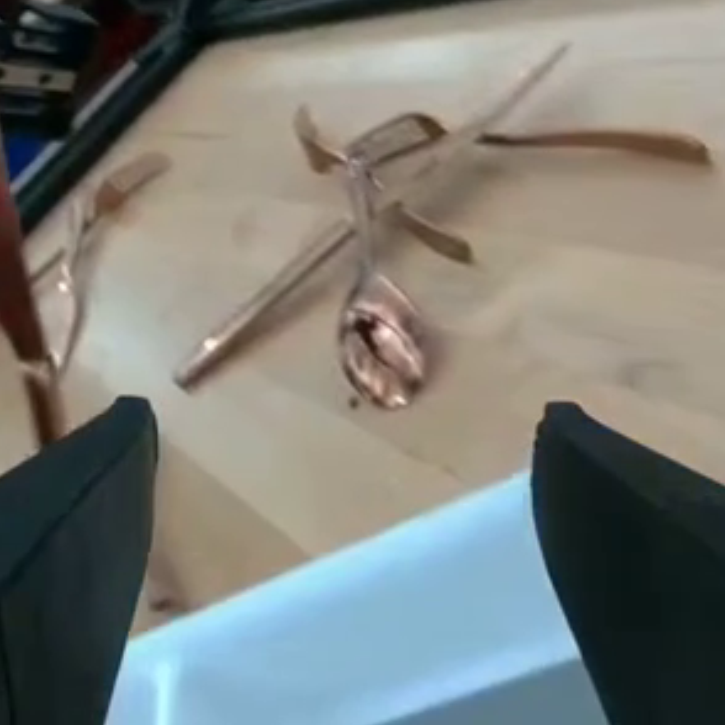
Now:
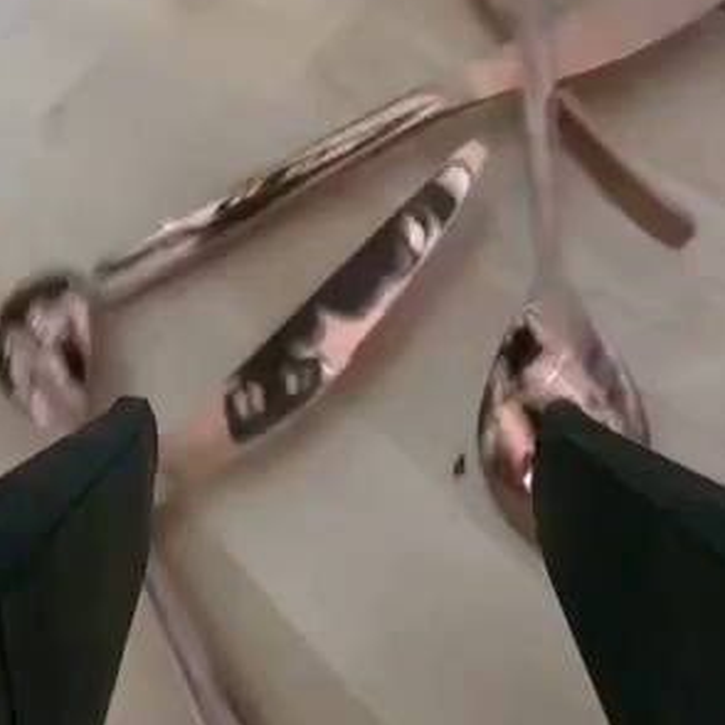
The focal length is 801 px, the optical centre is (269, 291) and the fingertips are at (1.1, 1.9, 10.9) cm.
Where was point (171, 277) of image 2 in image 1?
[212, 364]
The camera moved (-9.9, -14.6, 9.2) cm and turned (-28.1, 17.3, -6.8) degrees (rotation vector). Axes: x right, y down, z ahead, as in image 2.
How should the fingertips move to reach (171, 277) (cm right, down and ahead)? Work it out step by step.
In image 1: (212, 364)
Lens distortion: small
With the camera's turn undone = (212, 364) rotated by (28.1, -17.3, 6.8) degrees = (-50, -86)
Parallax in y = -86 − 277 = -363 px
Pixels from centre = -86 − 291 = -377 px
Depth = (focal length × move down − pixels from centre × move ahead) / parallax = (801 × (-14.6) − (-377) × 9.2) / (-363) = (-11694.6 − (-3468.4)) / (-363) = -8226.2 / (-363) = 22.7 cm
Right of the camera = (x − centre x) × depth / focal length = (171 − 269) × 22.7 / 801 = -2.8 cm
Down from the camera = (y − centre y) × depth / focal length = (277 − 291) × 22.7 / 801 = -0.4 cm
From the fingertips = (right, down, depth) − fingertips = (-2.8, -0.4, 22.7) − (1.1, 1.9, 10.9) = (-3.9, -2.3, 11.8) cm
Would the fingertips close on that exact spot? no
